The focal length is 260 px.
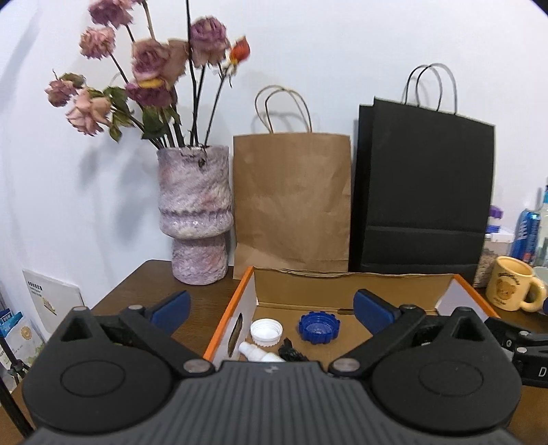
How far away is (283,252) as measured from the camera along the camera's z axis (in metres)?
0.45

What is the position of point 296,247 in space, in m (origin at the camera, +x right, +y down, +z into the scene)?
(0.041, 0.033, 0.442)

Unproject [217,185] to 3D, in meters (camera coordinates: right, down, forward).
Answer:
(-0.090, -0.070, 0.403)

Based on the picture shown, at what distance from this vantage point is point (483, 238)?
356 mm

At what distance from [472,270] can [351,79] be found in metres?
0.44

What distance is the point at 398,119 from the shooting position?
1.102 ft

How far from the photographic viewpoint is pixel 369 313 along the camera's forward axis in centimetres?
11.5

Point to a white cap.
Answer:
[266,331]

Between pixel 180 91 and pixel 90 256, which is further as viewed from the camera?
pixel 90 256

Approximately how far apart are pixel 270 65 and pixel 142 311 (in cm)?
48.2

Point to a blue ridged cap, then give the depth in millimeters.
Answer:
(319, 327), 310 millimeters

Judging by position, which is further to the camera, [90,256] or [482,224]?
[90,256]

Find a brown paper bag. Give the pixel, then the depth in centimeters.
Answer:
(293, 202), 43.0 centimeters

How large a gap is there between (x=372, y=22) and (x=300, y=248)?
492 mm

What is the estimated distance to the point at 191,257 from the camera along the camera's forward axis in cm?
42.8

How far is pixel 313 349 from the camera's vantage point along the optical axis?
297 millimetres

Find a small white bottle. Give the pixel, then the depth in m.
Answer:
(255, 351), 0.263 m

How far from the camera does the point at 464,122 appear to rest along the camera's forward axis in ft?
1.03

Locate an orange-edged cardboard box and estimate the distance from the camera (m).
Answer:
(245, 294), 0.322 m

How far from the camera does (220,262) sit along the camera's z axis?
462 millimetres

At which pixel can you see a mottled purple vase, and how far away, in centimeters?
(195, 212), 39.0 centimeters

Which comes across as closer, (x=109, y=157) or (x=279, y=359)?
(x=279, y=359)

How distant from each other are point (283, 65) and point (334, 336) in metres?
0.47
